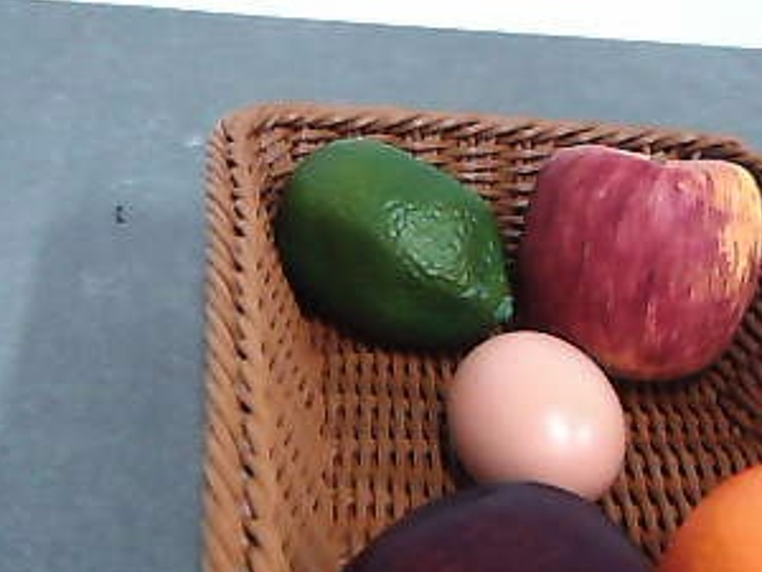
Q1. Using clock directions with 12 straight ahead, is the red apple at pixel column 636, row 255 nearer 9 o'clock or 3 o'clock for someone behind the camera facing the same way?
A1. 3 o'clock

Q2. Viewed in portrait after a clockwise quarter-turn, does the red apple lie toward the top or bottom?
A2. bottom

